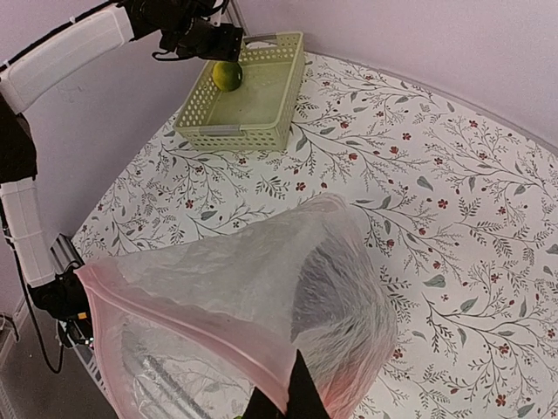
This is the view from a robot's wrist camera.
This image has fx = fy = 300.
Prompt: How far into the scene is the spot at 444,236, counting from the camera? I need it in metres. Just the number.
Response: 0.399

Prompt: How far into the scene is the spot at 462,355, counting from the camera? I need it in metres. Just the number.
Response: 0.318

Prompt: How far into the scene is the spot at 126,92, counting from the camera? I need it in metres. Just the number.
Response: 0.590

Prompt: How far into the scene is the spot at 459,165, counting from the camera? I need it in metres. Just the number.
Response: 0.440

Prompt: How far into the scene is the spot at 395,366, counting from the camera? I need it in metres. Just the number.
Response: 0.338

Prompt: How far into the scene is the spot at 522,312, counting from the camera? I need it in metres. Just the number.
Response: 0.314

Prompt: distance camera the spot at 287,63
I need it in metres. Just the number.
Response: 0.643

